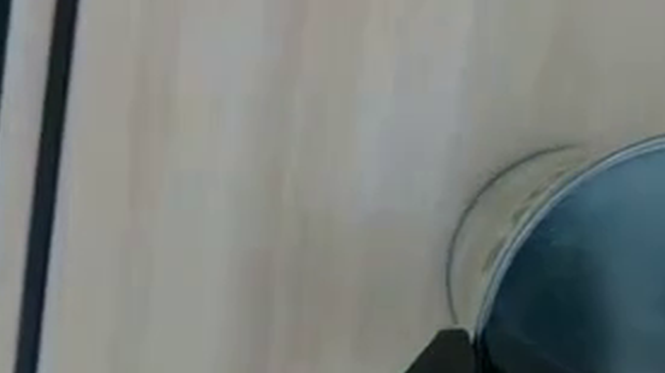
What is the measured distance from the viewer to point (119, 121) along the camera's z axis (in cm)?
22.3

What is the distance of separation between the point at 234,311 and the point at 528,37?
0.357 feet

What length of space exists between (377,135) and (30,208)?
10.3 centimetres

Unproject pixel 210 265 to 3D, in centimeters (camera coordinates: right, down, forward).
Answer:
(-3.3, 2.2, 21.9)

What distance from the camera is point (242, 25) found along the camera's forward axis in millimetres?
217

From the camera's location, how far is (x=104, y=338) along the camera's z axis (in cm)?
22.5

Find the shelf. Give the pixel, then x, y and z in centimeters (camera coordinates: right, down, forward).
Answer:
(275,99), at (-1.5, -2.3, 21.5)

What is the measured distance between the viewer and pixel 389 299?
210 millimetres

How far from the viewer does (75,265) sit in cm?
22.6

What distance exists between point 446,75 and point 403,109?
0.048 ft

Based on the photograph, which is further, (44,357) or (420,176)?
(44,357)

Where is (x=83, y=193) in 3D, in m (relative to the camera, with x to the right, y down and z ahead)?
(-0.069, 0.002, 0.225)

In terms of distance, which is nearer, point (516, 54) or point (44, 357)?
point (516, 54)

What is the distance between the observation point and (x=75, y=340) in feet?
0.74

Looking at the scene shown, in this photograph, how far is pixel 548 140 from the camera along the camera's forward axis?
7.98 inches

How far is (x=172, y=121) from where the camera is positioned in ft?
0.72
